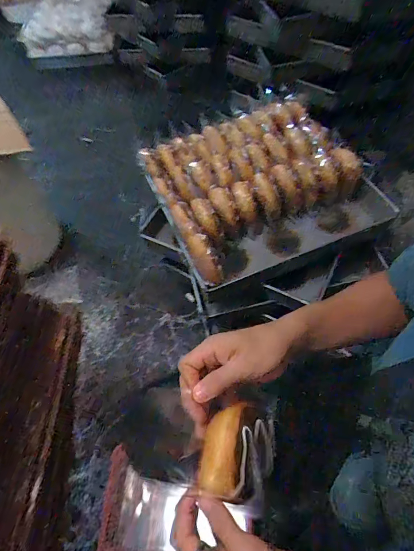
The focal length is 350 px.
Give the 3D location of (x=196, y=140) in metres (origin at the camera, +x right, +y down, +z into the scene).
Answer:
(-0.023, -0.295, 0.755)

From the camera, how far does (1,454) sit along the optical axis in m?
0.342

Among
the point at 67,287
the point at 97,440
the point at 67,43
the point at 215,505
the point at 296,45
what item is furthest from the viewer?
the point at 67,43

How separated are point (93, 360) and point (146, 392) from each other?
0.510 ft

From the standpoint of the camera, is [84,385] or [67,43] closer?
[84,385]

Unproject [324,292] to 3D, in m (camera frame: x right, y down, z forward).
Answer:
(0.233, 0.034, 0.688)

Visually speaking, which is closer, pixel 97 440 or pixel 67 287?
pixel 97 440

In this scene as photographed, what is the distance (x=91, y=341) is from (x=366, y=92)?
3.037 feet

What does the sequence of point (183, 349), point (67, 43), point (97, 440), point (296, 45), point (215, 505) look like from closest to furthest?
point (215, 505) → point (296, 45) → point (97, 440) → point (183, 349) → point (67, 43)

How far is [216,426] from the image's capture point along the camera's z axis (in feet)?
1.060

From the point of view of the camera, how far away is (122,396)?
32.42 inches

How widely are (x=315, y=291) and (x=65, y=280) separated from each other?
0.699 m

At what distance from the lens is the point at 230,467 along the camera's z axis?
0.311 m

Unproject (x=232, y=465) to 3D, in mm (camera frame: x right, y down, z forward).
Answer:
(23, 171, 312)

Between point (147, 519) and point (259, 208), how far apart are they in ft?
2.139

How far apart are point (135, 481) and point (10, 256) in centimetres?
58.8

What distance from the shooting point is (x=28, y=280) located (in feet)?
3.142

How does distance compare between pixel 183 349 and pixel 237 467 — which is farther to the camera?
pixel 183 349

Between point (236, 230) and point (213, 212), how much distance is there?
2.37 inches

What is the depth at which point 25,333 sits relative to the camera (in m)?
0.383

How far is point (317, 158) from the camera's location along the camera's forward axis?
68.1cm

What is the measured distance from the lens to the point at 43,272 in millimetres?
982

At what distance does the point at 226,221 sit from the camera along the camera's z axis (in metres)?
0.667
